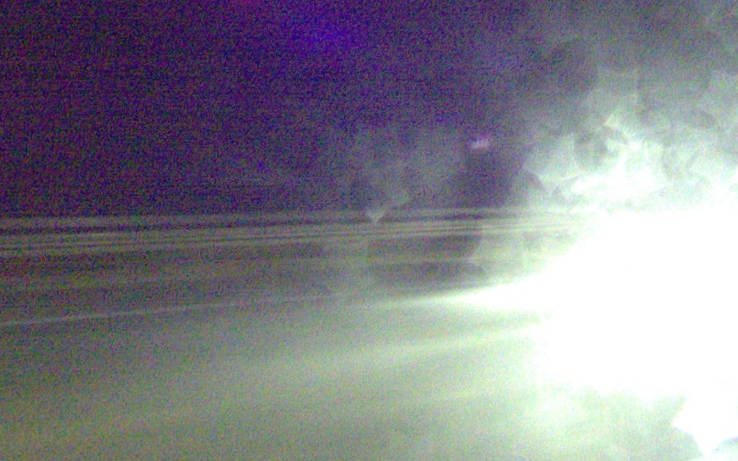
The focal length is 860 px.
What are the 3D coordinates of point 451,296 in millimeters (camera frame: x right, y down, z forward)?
(1037, 794, 10736)

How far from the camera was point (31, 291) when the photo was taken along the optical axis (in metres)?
12.8

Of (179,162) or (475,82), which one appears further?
(475,82)

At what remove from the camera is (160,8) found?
22.9 m

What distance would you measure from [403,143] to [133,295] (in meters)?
13.4

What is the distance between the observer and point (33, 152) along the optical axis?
18.0 meters

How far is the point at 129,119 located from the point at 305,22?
803cm

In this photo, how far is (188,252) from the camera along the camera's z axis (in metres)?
16.0

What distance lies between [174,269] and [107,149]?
701 cm

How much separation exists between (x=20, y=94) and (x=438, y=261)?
428 inches

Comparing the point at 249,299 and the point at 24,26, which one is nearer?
the point at 249,299

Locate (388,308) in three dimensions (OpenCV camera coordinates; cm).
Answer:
(25, 84, 984)

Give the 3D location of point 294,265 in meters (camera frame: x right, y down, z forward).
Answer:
(-1.14, 0.54, 14.46)

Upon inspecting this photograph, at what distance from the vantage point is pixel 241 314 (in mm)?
9842

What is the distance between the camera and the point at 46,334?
8.88m

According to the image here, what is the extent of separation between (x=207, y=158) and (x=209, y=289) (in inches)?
387

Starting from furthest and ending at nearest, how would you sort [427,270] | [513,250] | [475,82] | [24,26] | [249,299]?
[475,82], [24,26], [513,250], [427,270], [249,299]

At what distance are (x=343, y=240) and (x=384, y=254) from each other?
6.75 ft

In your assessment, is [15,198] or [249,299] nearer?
[249,299]

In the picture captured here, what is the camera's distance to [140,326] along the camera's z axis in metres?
9.25

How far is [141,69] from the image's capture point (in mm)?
22707

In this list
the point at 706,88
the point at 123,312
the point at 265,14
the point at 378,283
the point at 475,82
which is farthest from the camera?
the point at 706,88

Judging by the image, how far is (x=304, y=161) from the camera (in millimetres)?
25123
